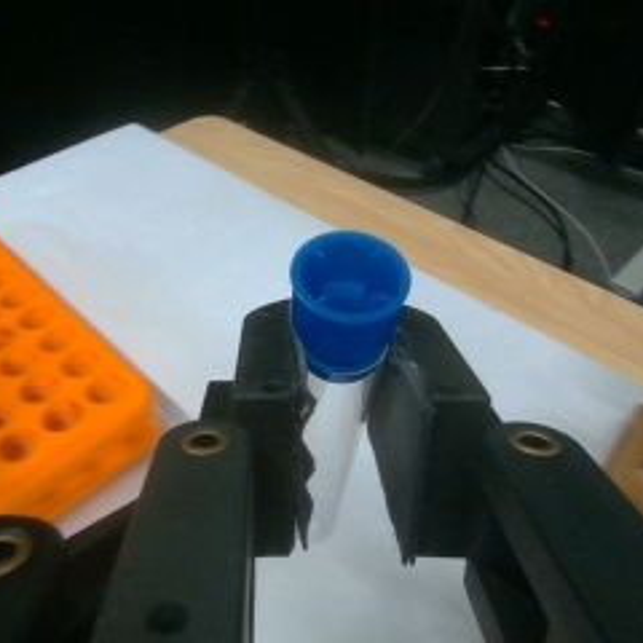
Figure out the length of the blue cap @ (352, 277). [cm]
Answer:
2.0 centimetres
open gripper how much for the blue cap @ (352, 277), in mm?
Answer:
13 millimetres
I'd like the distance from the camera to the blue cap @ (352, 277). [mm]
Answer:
76 millimetres
